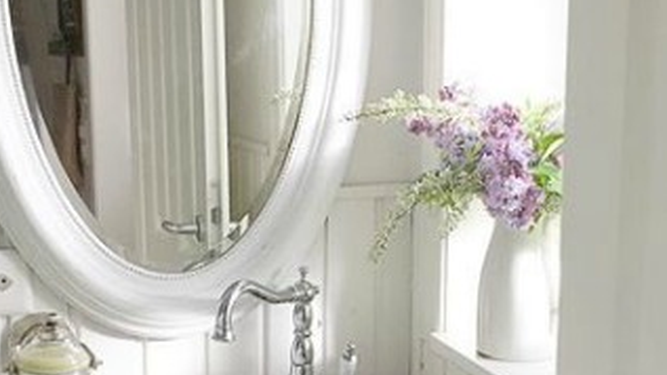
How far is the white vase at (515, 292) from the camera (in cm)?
196.3
